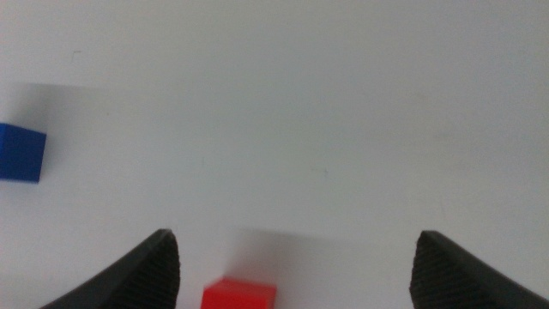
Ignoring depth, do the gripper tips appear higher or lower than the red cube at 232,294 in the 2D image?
Higher
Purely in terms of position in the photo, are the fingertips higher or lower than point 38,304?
Higher
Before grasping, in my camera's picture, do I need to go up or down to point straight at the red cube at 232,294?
Down
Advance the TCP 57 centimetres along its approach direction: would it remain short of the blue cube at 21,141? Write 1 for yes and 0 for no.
0
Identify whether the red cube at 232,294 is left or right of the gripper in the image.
Left
